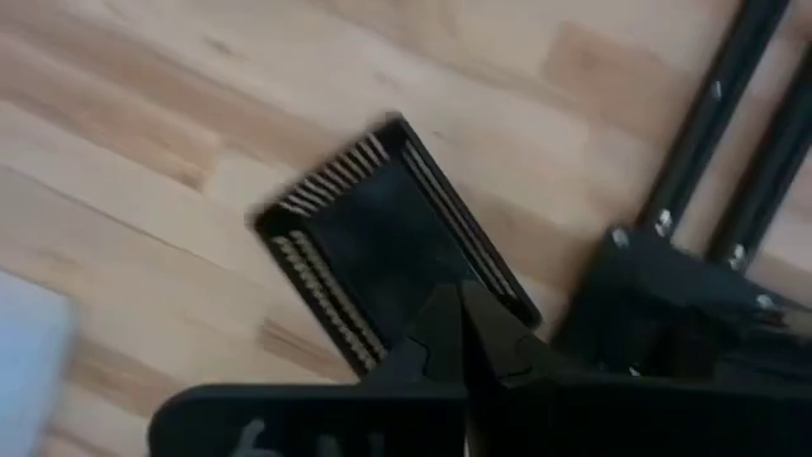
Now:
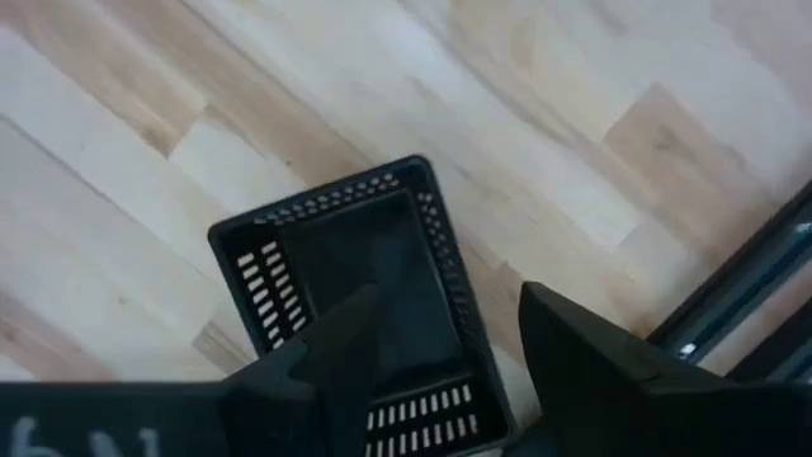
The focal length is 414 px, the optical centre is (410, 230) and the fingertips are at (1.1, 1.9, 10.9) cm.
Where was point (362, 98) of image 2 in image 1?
[344, 101]
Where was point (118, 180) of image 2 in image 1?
[166, 222]
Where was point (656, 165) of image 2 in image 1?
[589, 82]
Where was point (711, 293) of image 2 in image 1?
[669, 169]
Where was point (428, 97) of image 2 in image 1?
[394, 84]
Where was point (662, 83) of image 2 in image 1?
[570, 19]
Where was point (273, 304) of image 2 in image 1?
[317, 279]
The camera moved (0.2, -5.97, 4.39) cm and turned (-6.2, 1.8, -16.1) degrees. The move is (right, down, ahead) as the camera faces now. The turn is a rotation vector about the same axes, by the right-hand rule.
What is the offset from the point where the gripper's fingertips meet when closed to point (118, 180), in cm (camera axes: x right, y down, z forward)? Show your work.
In image 1: (166, 222)
Lens distortion: small
With the camera's turn undone = (166, 222) rotated by (6.2, -1.8, 16.1) degrees = (163, 105)
Parallax in y = 105 - 180 = -75 px
Pixels from centre = 105 - 230 = -125 px
Depth = (focal length * move down - pixels from centre * move ahead) / parallax = (414 * (-5.97) - (-125) * 4.39) / (-75) = (-2471.58 - (-548.75)) / (-75) = -1922.83 / (-75) = 25.6 cm
Right of the camera ≈ -18.3 cm
Down from the camera ≈ -3.1 cm
From the fingertips = (right, down, depth) - fingertips = (-18.3, -3.1, 25.6) - (1.1, 1.9, 10.9) = (-19.4, -5.0, 14.7) cm
Between the fingers? no
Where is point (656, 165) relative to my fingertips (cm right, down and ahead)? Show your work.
In image 1: (589, 82)
Lens distortion: small
With the camera's turn undone = (589, 82) rotated by (6.2, -1.8, 16.1) degrees = (621, 89)
Parallax in y = 89 - 165 = -76 px
Pixels from centre = 89 - 230 = -141 px
Depth = (focal length * move down - pixels from centre * move ahead) / parallax = (414 * (-5.97) - (-141) * 4.39) / (-76) = (-2471.58 - (-618.99)) / (-76) = -1852.59 / (-76) = 24.4 cm
Right of the camera ≈ 14.7 cm
Down from the camera ≈ -3.9 cm
From the fingertips = (right, down, depth) - fingertips = (14.7, -3.9, 24.4) - (1.1, 1.9, 10.9) = (13.6, -5.8, 13.5) cm
Between the fingers? no
